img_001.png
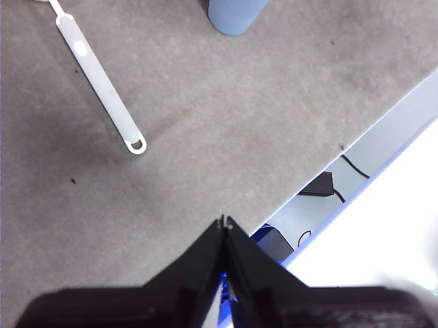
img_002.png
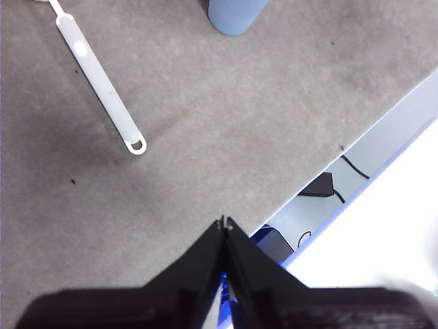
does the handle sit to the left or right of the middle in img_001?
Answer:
left
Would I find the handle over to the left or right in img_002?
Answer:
left
